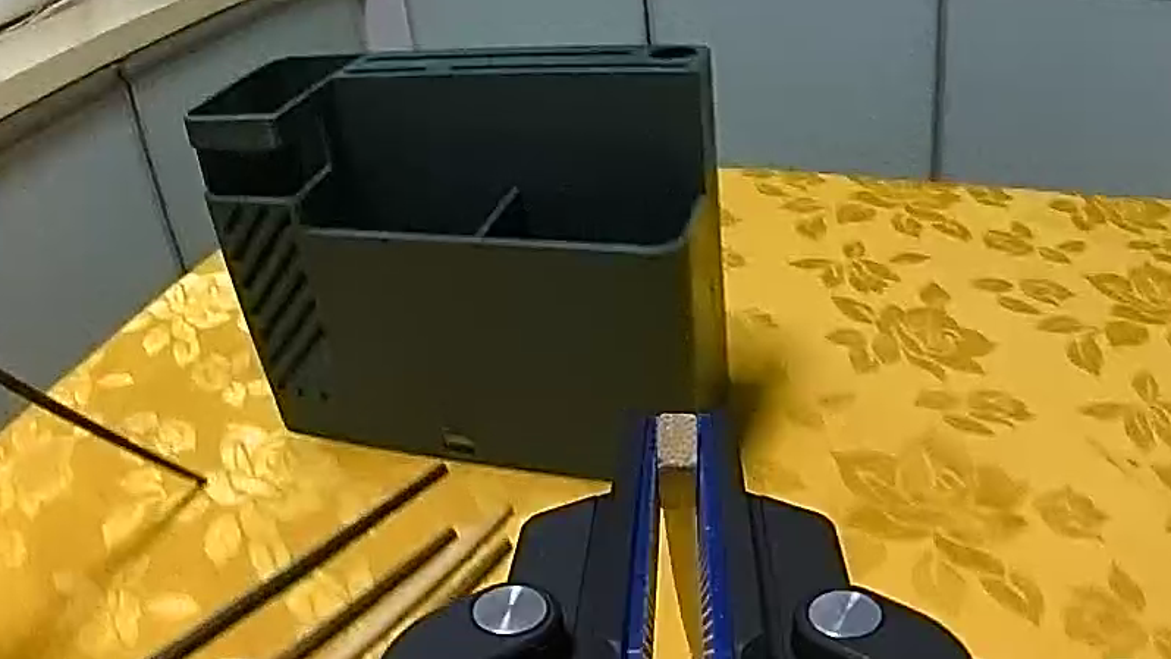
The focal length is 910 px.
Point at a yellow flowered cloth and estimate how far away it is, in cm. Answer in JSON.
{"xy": [1008, 373], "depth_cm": 40.9}
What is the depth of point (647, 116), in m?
0.34
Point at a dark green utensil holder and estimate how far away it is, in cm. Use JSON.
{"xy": [480, 256], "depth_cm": 32.6}
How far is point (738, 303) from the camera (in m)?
0.48
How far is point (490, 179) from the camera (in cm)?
36.3
